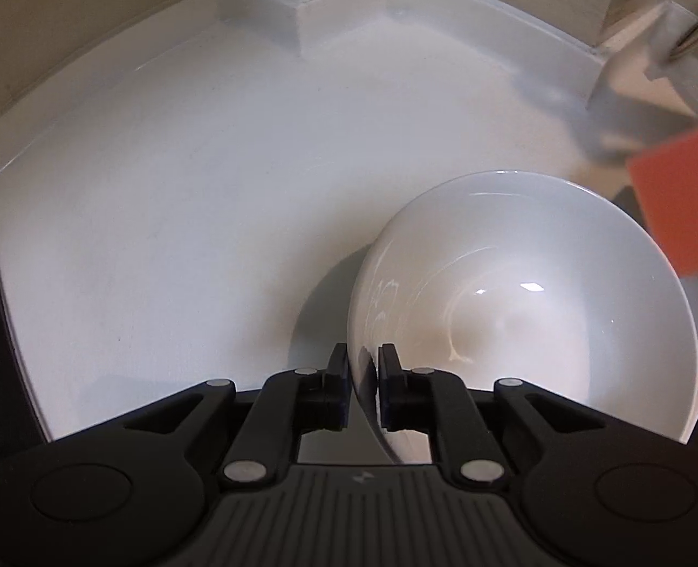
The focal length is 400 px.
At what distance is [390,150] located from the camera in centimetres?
28.5

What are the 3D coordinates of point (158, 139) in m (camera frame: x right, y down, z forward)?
(-0.164, -0.121, 0.304)

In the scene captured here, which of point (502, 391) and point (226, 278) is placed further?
point (226, 278)

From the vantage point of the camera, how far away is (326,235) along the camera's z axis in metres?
0.251

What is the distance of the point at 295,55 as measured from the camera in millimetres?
354

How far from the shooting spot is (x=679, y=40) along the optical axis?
374mm

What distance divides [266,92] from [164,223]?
152 millimetres

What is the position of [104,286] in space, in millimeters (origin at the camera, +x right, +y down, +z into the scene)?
(-165, 4, 239)

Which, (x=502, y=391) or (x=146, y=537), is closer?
(x=146, y=537)

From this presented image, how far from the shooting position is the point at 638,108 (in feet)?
1.035

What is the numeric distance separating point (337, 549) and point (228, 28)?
50.5cm

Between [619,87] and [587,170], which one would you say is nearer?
[587,170]

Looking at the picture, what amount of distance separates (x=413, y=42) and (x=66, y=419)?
444 mm

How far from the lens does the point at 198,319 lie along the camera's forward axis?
227 millimetres

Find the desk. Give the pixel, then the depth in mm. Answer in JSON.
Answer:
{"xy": [193, 188], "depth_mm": 275}

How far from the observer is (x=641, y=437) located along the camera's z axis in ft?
0.200

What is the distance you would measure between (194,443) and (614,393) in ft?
0.642

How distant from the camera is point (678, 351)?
0.458ft
